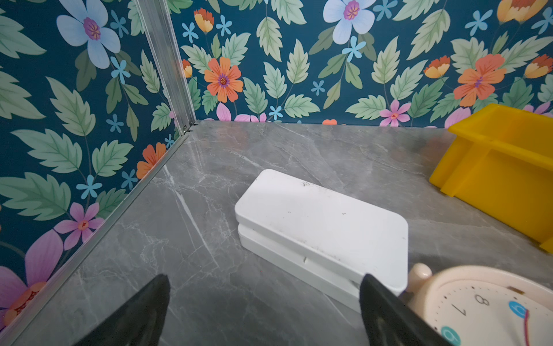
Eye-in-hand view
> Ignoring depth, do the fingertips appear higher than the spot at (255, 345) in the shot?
yes
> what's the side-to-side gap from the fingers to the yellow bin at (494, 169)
right 251 mm
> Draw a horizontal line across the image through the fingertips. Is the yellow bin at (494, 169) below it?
no
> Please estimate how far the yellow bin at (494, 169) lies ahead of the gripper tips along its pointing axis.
126 mm
